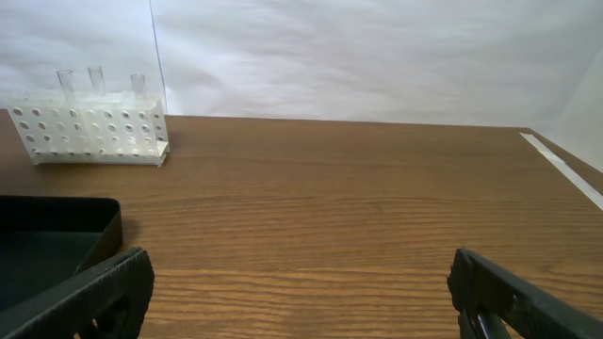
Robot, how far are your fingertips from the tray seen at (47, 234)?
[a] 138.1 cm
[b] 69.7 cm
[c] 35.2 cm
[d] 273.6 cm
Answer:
[c] 35.2 cm
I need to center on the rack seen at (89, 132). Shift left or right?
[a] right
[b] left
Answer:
[b] left
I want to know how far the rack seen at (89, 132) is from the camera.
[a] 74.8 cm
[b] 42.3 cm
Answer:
[b] 42.3 cm
